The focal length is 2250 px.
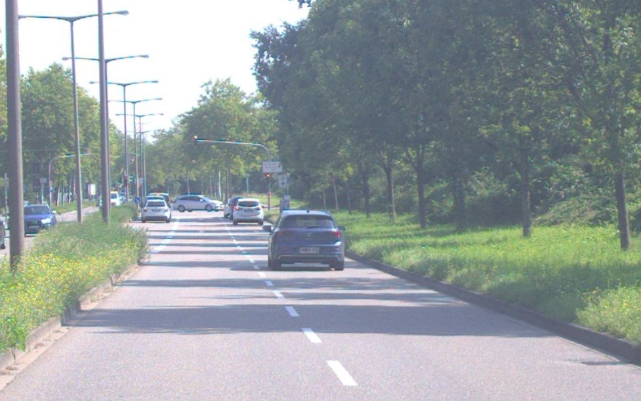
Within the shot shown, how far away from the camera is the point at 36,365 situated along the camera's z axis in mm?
21314

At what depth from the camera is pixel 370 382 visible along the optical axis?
19.5 m

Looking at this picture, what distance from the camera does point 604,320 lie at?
84.9 feet

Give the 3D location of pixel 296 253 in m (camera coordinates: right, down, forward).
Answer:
(-0.55, 1.23, 52.78)

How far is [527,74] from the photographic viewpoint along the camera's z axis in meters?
49.4

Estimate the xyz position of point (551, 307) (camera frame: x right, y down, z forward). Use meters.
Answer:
(3.12, 1.44, 30.41)

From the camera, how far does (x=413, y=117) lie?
2876 inches

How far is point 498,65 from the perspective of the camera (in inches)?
1766

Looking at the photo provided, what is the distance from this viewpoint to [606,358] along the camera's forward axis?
75.6 ft

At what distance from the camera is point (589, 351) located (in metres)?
24.2

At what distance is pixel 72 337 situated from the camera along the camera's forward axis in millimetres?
26021
